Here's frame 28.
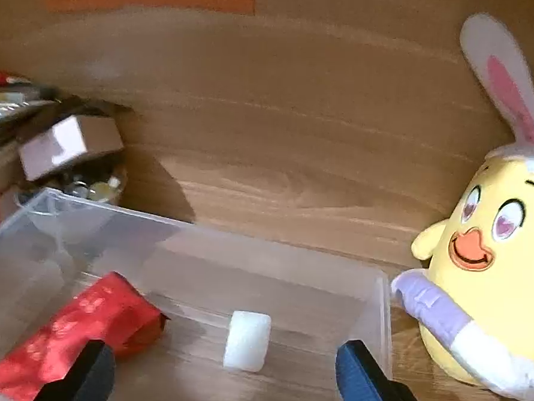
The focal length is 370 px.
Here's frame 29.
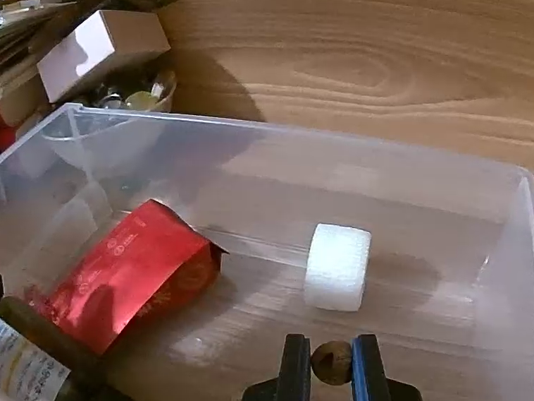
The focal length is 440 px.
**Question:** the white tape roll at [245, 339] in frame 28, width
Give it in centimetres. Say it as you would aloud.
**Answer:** three centimetres

